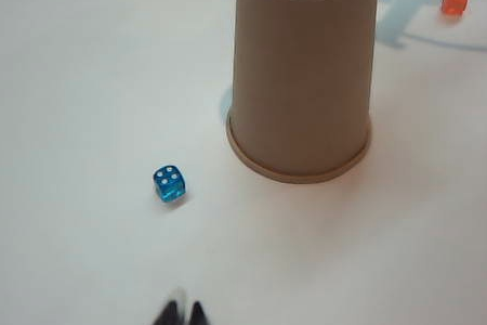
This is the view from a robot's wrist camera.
comparing the blue die and the tan paper cup, the one that's actually smaller is the blue die.
Measured against the blue die, the tan paper cup falls to the right in the image.
Vertical direction in the photo, the tan paper cup to the blue die: down.
